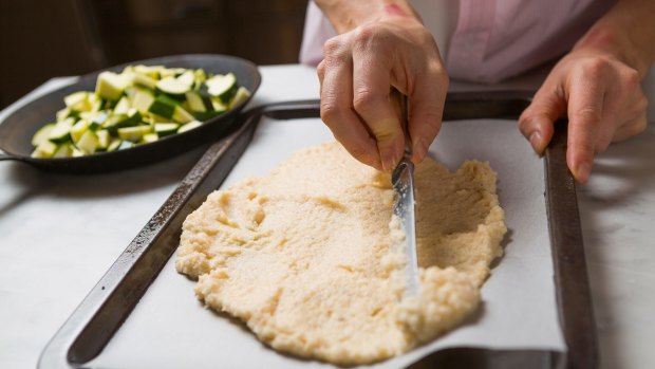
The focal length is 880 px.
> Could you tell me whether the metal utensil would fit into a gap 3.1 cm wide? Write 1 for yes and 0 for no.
1
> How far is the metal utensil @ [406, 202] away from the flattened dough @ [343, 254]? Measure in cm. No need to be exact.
6
